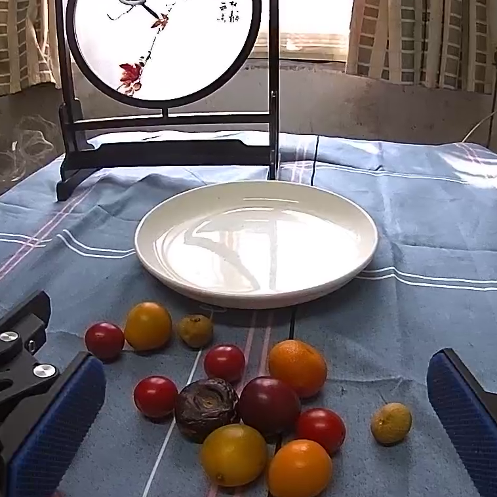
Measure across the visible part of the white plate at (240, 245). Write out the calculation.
Actual size ≈ 24.6 cm
Edge pixels: (134, 244), (376, 244)
Size in the image = 376 − 134 = 242 px
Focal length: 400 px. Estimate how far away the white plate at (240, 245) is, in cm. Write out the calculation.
Depth = focal length × actual size ÷ size in the image = 400 × 24.6 ÷ 242 = 40.7 cm
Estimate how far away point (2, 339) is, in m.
0.116
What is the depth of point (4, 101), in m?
1.308
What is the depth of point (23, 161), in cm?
114.1
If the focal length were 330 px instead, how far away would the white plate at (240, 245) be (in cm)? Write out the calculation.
Depth = focal length × actual size ÷ size in the image = 330 × 24.6 ÷ 242 = 33.5 cm
